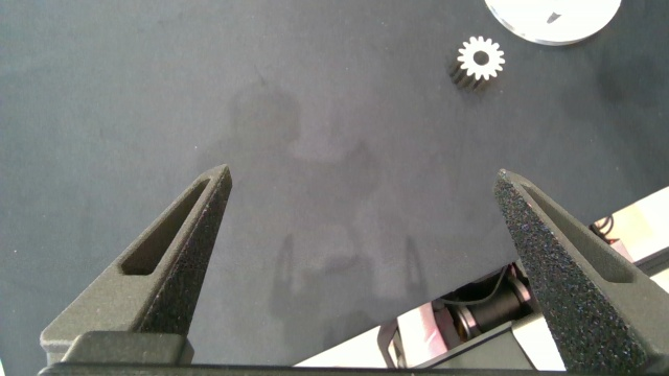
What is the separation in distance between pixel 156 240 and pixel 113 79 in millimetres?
316

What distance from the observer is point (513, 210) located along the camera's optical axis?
0.11m

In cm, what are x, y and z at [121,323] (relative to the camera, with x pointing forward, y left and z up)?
(6.5, 4.1, -2.6)

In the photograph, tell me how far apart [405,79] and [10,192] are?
38.2 centimetres

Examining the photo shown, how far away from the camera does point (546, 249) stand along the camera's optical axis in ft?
0.31

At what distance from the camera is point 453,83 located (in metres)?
0.33

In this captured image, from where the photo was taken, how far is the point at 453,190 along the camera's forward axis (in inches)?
12.33

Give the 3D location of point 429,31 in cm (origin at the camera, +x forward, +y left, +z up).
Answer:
(33.7, -9.5, 15.6)

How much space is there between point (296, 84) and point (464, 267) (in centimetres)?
23.2

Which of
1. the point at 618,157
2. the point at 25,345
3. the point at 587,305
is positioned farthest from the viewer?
the point at 618,157

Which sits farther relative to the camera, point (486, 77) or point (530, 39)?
point (530, 39)

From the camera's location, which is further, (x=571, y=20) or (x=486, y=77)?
(x=571, y=20)

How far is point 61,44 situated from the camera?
33.1 centimetres

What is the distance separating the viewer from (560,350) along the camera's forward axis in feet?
0.29

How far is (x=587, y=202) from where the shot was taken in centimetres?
31.3

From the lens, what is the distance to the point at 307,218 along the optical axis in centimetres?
30.8

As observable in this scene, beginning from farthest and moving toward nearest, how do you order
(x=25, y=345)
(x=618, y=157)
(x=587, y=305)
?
(x=618, y=157) > (x=25, y=345) > (x=587, y=305)

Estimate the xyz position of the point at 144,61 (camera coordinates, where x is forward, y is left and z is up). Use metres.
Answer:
(0.329, 0.185, 0.124)

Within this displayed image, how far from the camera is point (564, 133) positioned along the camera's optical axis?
32.3cm

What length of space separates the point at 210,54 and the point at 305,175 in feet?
0.51

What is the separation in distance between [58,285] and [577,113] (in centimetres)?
50.5

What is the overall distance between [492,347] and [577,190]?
165 mm
